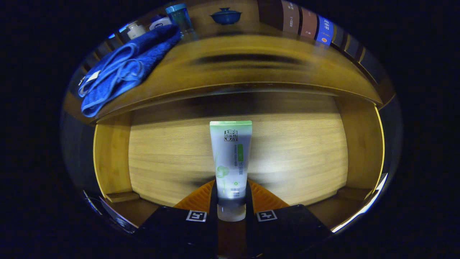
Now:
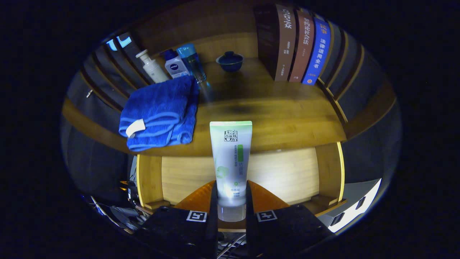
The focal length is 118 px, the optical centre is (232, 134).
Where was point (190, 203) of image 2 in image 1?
on the gripper
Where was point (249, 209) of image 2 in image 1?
on the gripper
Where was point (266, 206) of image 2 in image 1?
on the gripper
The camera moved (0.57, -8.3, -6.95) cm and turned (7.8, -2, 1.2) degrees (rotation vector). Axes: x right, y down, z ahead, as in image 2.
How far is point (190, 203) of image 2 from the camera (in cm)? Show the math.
In image 1: it moves with the camera, so can't triangulate
Depth ≈ 7.9 cm
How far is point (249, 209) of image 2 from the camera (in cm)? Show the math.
In image 1: it moves with the camera, so can't triangulate
Depth ≈ 7.3 cm
